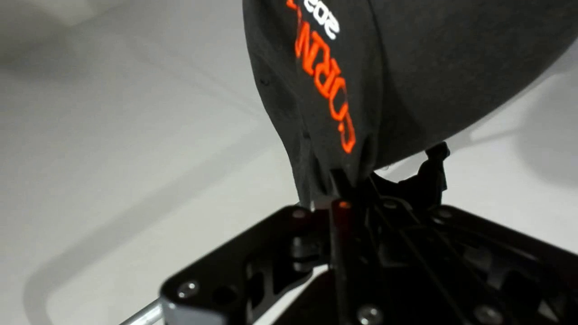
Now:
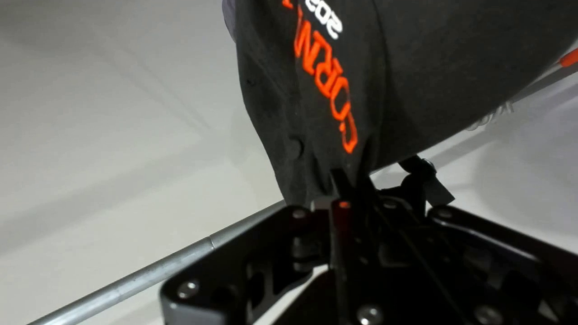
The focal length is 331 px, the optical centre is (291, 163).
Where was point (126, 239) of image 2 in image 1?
[213, 221]
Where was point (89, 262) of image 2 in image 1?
[187, 245]
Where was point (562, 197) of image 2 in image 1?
out of view
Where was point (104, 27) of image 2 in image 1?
[148, 36]
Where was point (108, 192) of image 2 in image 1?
[188, 184]
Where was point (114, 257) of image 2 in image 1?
[207, 238]
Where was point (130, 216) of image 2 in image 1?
[212, 201]
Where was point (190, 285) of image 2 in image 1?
on the gripper
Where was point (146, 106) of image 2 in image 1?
[202, 102]
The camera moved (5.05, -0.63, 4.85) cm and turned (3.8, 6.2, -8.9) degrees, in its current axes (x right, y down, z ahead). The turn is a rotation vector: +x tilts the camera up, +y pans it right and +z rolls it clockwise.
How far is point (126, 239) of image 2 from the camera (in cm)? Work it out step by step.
In image 1: (213, 221)
Lens distortion: small
With the camera's turn undone = (213, 221) rotated by (-3.8, -6.2, 8.9) degrees = (163, 230)
Disparity in x = 163 − 126 = 37 px
Pixels from centre = 163 − 291 = -128 px
Depth = (focal length × move right − pixels from centre × move ahead) ÷ disparity = (331 × 5.05 − (-128) × 4.85) ÷ 37 = (1671.55 − (-620.8)) ÷ 37 = 2292.35 ÷ 37 = 62.0 cm
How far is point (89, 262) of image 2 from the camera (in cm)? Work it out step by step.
In image 1: (187, 245)
Lens distortion: small
With the camera's turn undone = (187, 245) rotated by (-3.8, -6.2, 8.9) degrees = (130, 252)
Disparity in x = 130 − 89 = 41 px
Pixels from centre = 130 − 291 = -161 px
Depth = (focal length × move right − pixels from centre × move ahead) ÷ disparity = (331 × 5.05 − (-161) × 4.85) ÷ 41 = (1671.55 − (-780.85)) ÷ 41 = 2452.4 ÷ 41 = 59.8 cm
